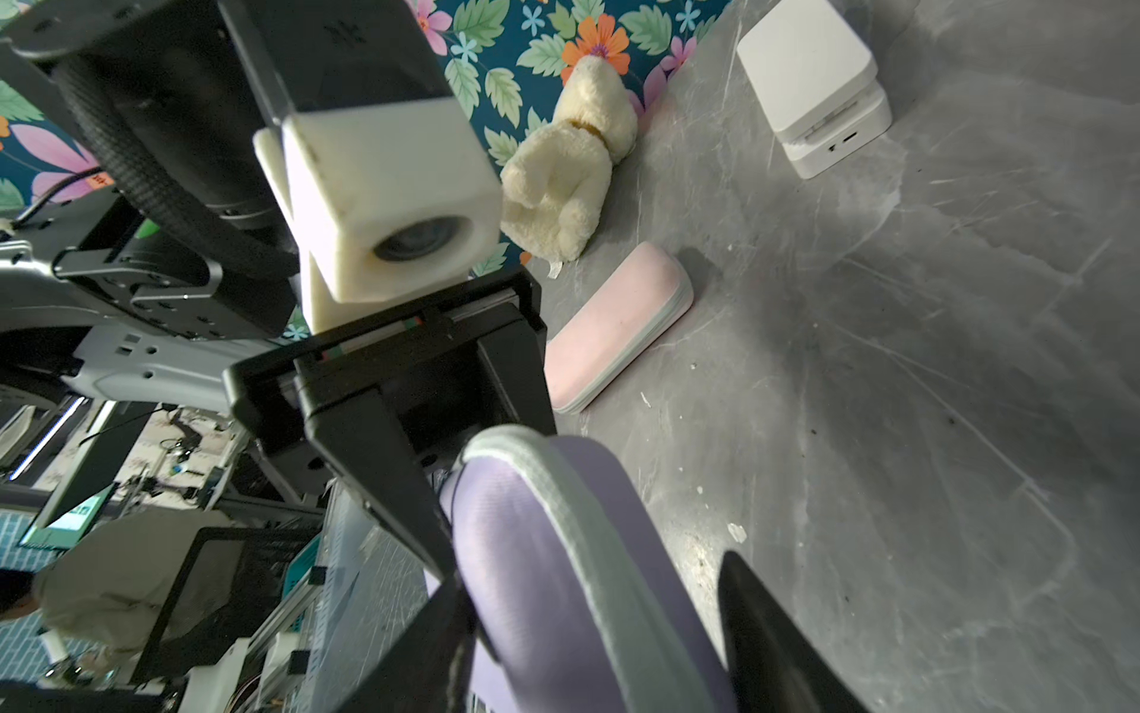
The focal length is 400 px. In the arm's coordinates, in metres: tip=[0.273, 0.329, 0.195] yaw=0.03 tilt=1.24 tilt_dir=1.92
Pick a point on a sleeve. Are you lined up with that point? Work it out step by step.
Sleeve: pixel (554, 555)
Going straight down, the gripper lands at: (835, 629)
Gap right in the picture ≈ 0.016 m (measured in the arm's xy plane; from this camera angle, the point appears left of the landing spot)
Gap up in the picture ≈ -0.002 m
Picture right, in the arm's axes = (cos(yaw), sin(yaw)) = (cos(0.03), sin(0.03)) = (1.000, 0.030)
Picture up, in the arm's axes = (-sin(yaw), cos(yaw)) = (-0.030, 1.000)
Move = gap right × picture right + gap up × picture up = 0.016 × (1.000, 0.030) + (-0.002) × (-0.030, 1.000) = (0.016, -0.002) m
Goal = tip + move = (0.273, 0.329) + (0.016, -0.002) = (0.289, 0.327) m
Distance to move = √(0.016² + (-0.002)²) = 0.016 m
Lined up (within 0.02 m)? 0.016 < 0.02, so yes
